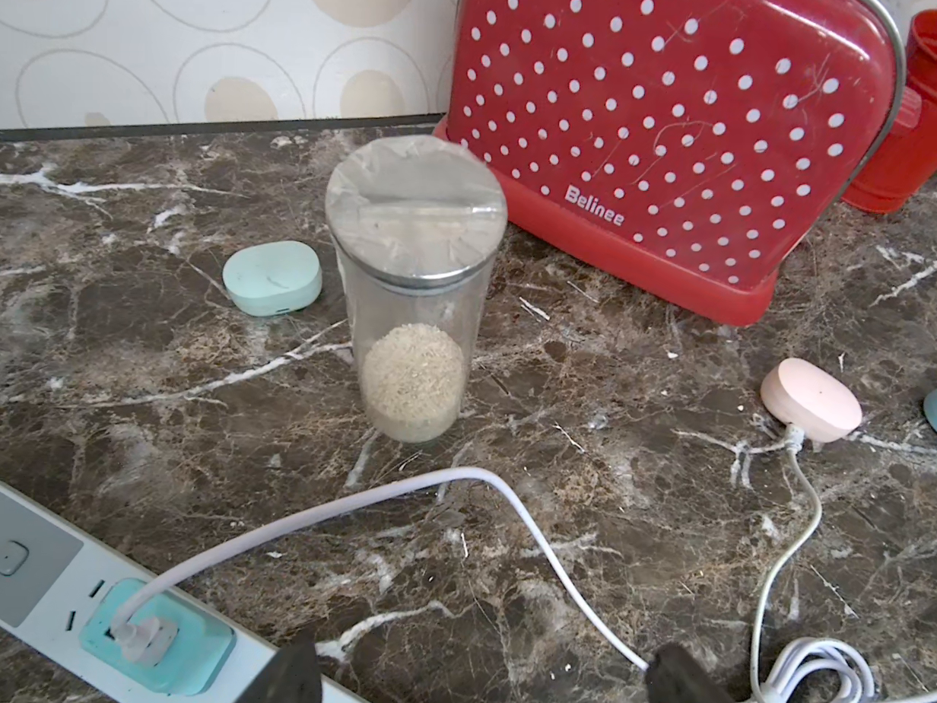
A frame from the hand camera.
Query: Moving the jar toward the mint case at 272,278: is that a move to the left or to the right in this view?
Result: Left
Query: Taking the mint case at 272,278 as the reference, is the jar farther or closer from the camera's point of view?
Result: Closer
